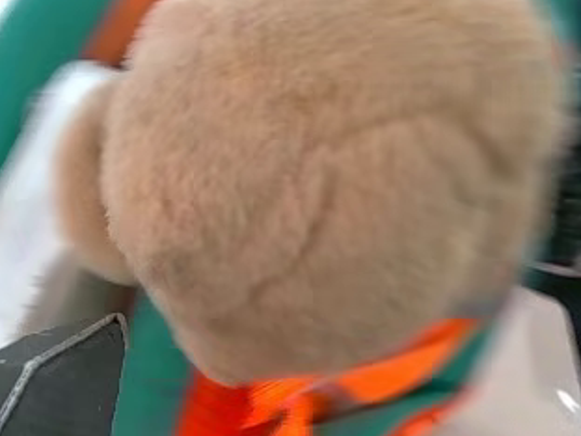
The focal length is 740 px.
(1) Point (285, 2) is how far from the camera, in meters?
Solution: 0.101 meters.
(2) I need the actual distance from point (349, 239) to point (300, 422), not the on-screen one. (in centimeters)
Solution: 7.9 centimeters.
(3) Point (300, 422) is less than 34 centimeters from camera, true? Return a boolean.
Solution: True
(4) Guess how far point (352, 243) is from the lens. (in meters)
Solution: 0.094 meters.
